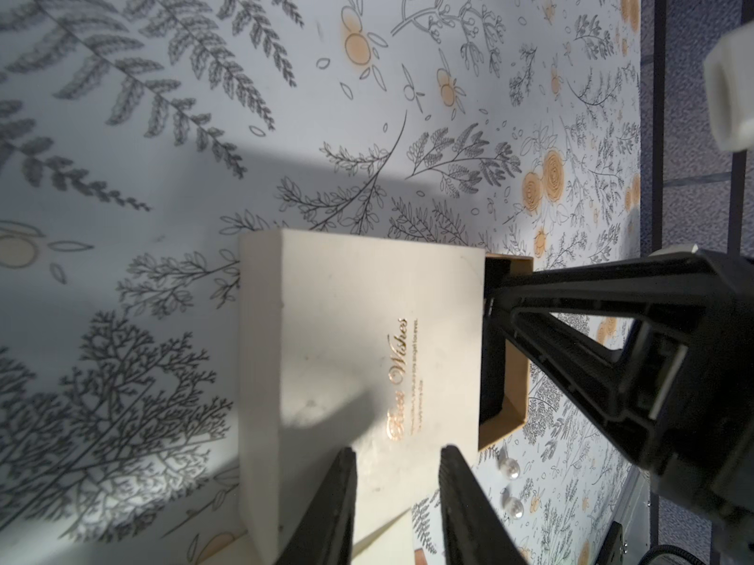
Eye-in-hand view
How much jaw opening does the box at pixel [362, 312] require? A rough figure will do. Spell it out.
four inches

